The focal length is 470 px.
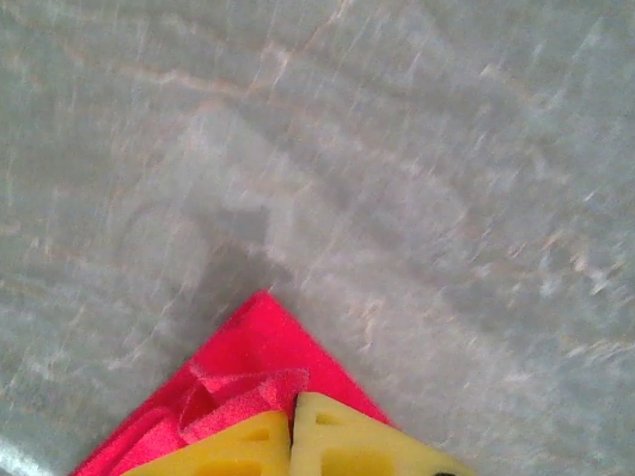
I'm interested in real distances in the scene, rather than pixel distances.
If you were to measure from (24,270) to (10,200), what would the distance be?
0.093ft

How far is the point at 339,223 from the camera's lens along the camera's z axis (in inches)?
7.90

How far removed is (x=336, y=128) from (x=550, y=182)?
10.0 cm

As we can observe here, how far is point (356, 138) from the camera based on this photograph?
20.2cm

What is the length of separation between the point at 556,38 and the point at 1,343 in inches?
10.60

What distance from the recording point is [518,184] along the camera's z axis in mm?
215

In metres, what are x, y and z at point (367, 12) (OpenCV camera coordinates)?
(0.021, -0.095, 0.202)

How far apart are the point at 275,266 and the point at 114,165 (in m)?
0.077

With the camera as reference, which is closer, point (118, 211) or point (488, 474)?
point (118, 211)

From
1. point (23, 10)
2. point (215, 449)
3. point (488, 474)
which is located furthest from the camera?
point (488, 474)

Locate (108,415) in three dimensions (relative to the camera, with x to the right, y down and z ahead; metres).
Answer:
(-0.086, 0.073, 0.184)

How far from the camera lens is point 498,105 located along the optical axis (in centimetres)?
21.3

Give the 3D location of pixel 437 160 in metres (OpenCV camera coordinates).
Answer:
(0.052, -0.033, 0.208)

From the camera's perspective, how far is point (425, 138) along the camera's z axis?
20.7 cm

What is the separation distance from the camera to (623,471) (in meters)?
0.226

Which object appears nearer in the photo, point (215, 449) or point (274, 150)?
point (215, 449)

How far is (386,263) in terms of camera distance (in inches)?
8.05

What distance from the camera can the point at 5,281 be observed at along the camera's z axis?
6.97 inches

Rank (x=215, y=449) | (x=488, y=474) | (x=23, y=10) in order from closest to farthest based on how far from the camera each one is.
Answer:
(x=215, y=449), (x=23, y=10), (x=488, y=474)

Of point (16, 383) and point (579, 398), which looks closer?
point (16, 383)

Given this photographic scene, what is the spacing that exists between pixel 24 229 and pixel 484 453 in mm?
219

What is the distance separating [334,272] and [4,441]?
15.0 centimetres

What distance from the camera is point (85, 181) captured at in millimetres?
182
